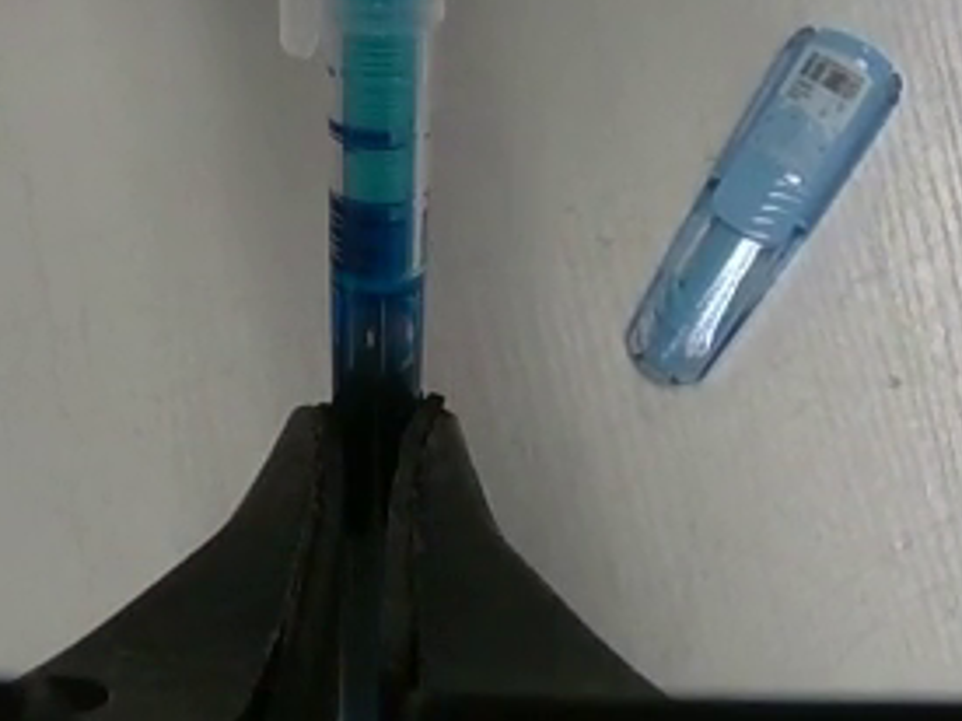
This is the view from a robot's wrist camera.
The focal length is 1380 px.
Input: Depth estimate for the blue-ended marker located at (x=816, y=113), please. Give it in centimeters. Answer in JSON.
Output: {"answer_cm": 29.7}
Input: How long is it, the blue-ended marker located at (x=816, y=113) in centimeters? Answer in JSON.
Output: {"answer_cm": 8.5}
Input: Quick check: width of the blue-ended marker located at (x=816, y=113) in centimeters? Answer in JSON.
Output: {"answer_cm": 2.4}
